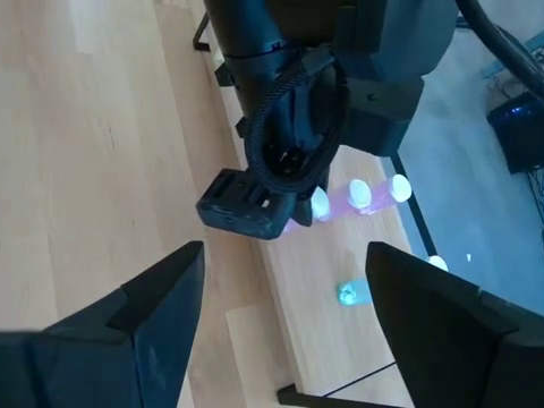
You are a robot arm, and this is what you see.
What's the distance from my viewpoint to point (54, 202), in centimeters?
30.5
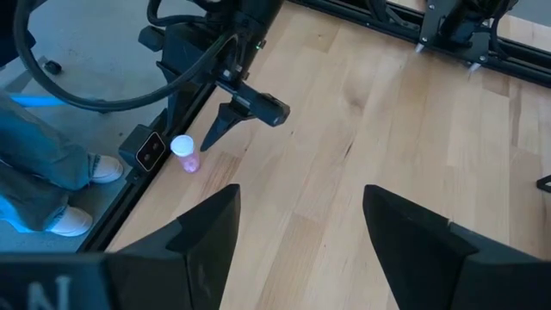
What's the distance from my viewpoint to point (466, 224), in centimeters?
38.0
